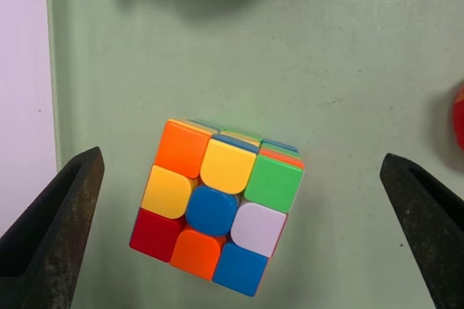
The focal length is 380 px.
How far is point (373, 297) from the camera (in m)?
0.193
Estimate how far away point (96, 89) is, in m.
0.206
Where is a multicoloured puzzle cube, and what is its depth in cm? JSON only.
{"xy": [215, 206], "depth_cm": 14.5}
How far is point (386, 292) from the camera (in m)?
0.191
